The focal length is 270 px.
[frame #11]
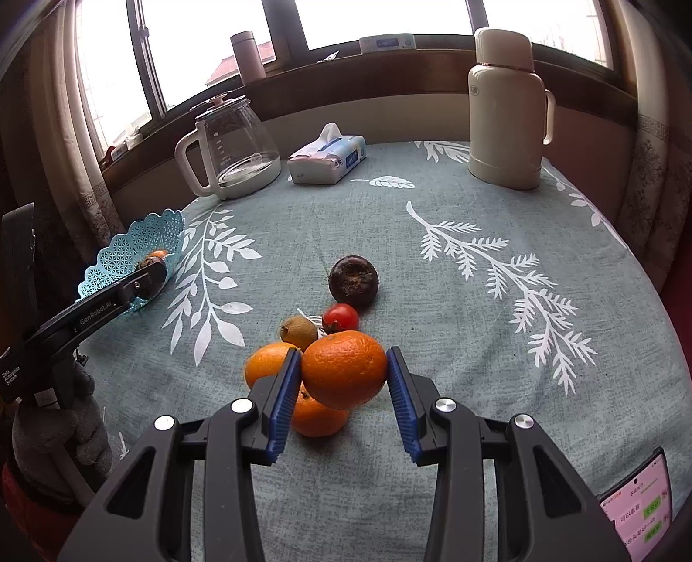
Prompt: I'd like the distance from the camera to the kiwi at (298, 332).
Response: ~19.0 cm

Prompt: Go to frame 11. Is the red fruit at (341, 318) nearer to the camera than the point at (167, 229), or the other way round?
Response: the red fruit at (341, 318)

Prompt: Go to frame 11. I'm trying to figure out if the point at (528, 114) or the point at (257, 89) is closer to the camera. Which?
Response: the point at (528, 114)

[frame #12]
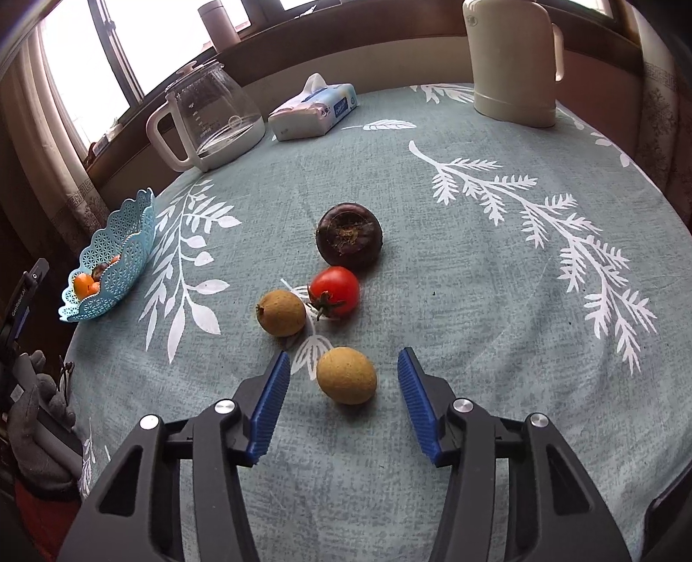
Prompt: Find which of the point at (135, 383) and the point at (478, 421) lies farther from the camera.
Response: the point at (135, 383)

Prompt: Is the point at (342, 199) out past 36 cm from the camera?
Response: no

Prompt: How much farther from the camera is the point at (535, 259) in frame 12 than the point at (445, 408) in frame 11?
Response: 6.0 cm

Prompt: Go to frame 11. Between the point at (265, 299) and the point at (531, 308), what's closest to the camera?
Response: the point at (531, 308)

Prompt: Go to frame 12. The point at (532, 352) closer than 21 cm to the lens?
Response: yes

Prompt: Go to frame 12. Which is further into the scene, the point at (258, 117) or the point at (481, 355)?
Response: the point at (258, 117)

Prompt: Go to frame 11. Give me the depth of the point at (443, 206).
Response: ~30.2 cm

